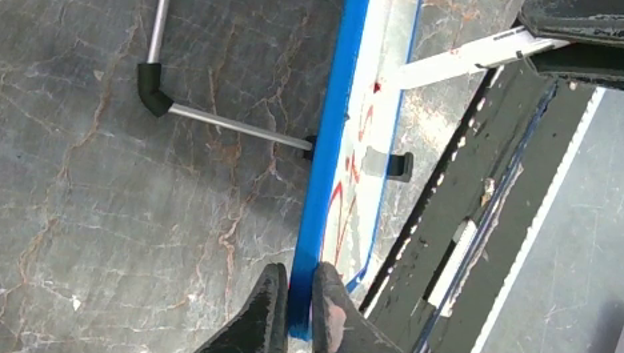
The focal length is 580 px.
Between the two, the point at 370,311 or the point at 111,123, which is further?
the point at 370,311

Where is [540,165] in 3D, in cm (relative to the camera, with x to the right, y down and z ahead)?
(18.6, -0.8, 47.1)

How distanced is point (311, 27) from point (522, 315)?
0.992ft

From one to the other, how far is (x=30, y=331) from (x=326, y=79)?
0.202 meters

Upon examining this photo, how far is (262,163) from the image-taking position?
0.317 m

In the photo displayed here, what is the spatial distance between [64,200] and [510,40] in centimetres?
19.6

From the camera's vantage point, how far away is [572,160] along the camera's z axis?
500 millimetres

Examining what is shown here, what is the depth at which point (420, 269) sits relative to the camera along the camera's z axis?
40.1 cm

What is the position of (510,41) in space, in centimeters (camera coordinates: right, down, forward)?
(6.2, -4.2, 18.3)

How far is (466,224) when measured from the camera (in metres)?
0.425

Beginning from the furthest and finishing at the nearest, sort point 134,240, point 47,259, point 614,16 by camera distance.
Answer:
point 134,240 → point 47,259 → point 614,16

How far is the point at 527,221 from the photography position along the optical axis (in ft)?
1.533

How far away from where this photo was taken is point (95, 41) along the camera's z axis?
260mm

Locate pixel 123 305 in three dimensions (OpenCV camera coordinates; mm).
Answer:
(-92, 63, 277)

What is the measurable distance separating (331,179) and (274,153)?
0.614 ft

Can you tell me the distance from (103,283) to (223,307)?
0.068m

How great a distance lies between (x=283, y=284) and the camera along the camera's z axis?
125 mm

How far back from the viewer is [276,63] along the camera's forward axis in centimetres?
31.7

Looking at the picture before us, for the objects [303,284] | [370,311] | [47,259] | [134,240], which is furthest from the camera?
[370,311]

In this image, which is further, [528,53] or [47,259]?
[47,259]

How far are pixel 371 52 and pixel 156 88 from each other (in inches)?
5.81

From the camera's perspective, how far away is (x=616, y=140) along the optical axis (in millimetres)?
543
